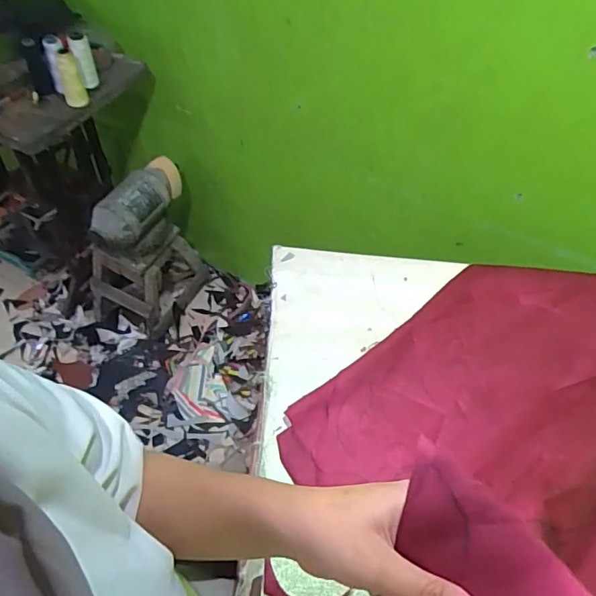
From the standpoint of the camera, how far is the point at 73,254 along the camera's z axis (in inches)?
56.69

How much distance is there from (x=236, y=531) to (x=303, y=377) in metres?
0.392

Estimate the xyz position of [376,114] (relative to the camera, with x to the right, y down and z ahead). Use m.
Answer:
(0.172, -0.401, 1.080)

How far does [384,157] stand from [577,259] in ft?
1.545

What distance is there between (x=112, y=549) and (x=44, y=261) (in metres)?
1.439

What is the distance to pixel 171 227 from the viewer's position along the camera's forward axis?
1.347 metres

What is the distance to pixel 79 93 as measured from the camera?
3.354 feet

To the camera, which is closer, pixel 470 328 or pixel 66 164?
pixel 470 328

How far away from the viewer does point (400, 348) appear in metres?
0.732

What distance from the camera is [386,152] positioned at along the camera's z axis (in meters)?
1.118

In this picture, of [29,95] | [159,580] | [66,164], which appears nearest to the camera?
[159,580]

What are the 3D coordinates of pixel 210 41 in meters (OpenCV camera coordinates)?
(-0.205, -0.599, 1.157)

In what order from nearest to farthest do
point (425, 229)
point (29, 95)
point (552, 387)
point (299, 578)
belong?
point (299, 578)
point (552, 387)
point (29, 95)
point (425, 229)

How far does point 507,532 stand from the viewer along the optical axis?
0.231 metres

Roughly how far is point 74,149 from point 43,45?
1.335ft

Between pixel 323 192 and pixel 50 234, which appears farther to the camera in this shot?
pixel 50 234

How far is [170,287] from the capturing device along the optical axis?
1.665 meters

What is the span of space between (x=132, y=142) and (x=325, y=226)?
2.082 feet

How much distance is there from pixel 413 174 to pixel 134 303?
844mm

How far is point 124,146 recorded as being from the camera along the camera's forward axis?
1483 mm

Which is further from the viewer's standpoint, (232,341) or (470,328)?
(232,341)

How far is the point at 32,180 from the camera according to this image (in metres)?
1.271

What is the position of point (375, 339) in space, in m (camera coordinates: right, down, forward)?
(0.119, 0.064, 0.758)
